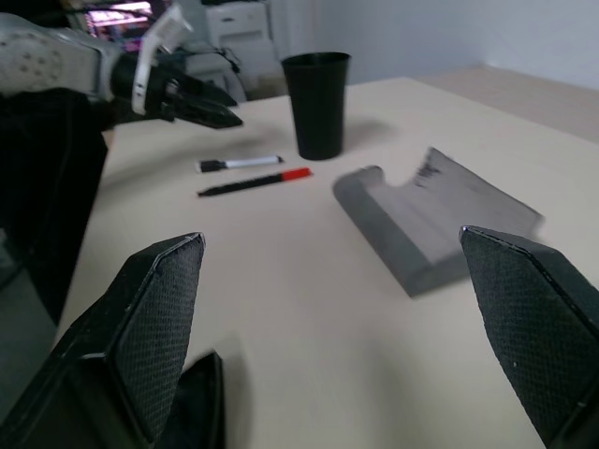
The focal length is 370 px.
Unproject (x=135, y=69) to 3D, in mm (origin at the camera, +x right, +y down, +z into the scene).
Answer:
(-177, -172, 406)

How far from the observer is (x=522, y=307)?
0.074 m

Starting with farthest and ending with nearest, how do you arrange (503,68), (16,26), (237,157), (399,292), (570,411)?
(503,68), (237,157), (16,26), (399,292), (570,411)

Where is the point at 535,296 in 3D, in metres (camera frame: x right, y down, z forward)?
(0.046, 0.014, 0.070)

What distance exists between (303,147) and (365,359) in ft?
0.985

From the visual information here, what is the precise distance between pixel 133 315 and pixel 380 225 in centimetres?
26.2

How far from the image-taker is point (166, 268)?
7.7 centimetres

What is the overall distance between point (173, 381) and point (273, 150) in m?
0.449

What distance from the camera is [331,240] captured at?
0.322 meters

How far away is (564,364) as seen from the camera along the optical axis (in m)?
0.063

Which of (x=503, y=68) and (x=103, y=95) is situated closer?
(x=103, y=95)

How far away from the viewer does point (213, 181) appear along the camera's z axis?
44.1cm

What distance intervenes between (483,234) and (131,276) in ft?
0.266

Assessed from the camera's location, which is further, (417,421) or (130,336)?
(417,421)

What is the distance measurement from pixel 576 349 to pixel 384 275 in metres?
0.220

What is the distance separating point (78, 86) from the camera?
39.8cm

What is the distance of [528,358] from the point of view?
0.072 meters

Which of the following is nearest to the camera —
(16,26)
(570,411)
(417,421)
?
(570,411)

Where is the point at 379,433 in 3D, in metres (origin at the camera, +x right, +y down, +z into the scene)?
(0.042, 0.105, 0.182)

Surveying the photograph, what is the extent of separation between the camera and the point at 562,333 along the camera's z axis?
0.209 ft

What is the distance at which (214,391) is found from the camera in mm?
199

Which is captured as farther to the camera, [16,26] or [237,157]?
[237,157]
